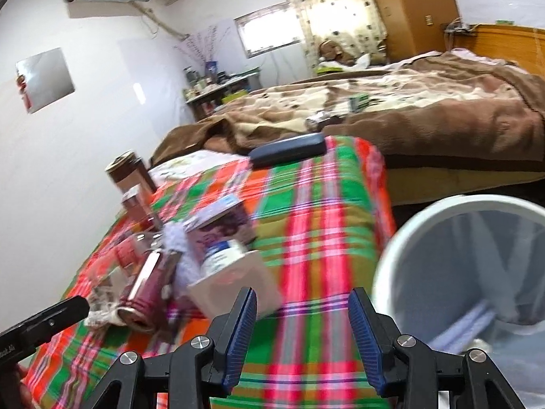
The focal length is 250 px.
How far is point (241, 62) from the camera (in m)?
2.239
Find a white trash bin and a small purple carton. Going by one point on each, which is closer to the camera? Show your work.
White trash bin: at (502, 253), depth ~ 22.8 cm
Small purple carton: at (223, 219), depth ~ 25.4 cm
Compare the depths: 22.8 < 25.4
Answer: white trash bin
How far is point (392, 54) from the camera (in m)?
1.932
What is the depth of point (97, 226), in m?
1.129
